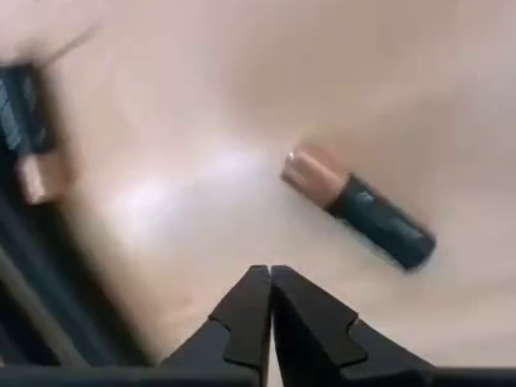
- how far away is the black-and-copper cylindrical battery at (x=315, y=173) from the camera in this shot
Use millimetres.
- 125 mm
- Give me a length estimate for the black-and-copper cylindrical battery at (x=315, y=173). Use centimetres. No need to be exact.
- 5 cm
